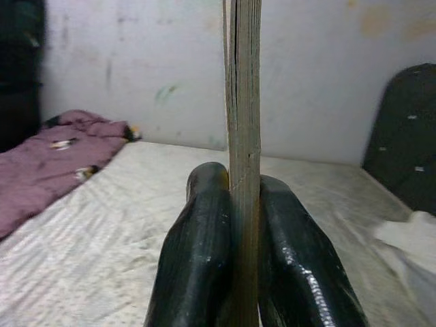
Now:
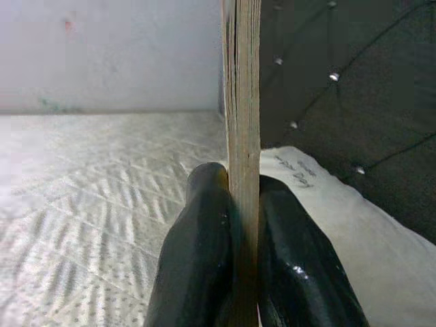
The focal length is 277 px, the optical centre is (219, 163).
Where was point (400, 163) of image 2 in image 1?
out of view
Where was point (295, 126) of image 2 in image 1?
out of view
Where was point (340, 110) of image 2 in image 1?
out of view
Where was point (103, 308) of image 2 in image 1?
out of view
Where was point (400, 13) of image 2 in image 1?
out of view
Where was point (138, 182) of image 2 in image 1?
hidden
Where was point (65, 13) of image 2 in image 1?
hidden
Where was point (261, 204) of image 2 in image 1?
on the gripper
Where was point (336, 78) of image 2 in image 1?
out of view
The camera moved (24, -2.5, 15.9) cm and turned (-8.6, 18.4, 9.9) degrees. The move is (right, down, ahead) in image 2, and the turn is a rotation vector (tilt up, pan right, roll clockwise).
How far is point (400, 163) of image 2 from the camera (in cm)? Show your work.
In image 1: out of view, so can't triangulate
Depth ≈ 55.0 cm
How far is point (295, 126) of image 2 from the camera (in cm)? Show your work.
In image 1: out of view, so can't triangulate
Depth ≈ 86.8 cm
